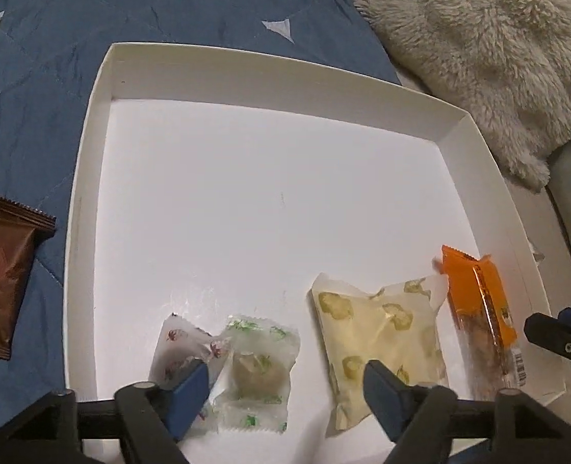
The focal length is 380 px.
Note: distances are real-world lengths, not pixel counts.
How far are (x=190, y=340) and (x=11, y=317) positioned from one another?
10.3 cm

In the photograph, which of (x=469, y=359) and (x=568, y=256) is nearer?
(x=469, y=359)

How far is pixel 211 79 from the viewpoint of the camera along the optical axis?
0.858 feet

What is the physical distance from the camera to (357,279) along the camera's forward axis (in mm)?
251

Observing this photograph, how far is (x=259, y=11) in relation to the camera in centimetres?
35.8

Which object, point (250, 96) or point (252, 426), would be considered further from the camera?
point (250, 96)

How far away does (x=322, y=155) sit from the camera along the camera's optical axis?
0.964 ft

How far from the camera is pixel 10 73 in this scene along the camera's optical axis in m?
0.225

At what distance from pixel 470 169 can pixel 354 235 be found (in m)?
0.157

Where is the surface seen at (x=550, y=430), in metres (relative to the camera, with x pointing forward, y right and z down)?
(0.065, 0.063, 0.045)

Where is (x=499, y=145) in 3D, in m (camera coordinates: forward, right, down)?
(0.415, 0.266, -0.115)

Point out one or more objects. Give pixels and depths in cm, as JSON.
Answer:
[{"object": "pillowy cream pouch", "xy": [376, 330], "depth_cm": 20.5}, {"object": "quilted blue bedspread", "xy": [6, 34], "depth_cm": 23.7}, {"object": "translucent green-printed wrapper", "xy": [259, 366], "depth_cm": 18.3}, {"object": "shaggy cream pillow", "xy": [516, 34], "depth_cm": 33.2}, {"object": "shallow white cardboard box", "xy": [99, 152], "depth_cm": 21.5}]

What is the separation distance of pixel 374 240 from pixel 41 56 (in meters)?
0.308

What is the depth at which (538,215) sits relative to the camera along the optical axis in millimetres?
442

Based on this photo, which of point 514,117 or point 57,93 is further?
point 514,117

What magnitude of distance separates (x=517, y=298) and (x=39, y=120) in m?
0.396

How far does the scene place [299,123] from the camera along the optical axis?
302 mm

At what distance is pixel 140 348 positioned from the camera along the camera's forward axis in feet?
0.598
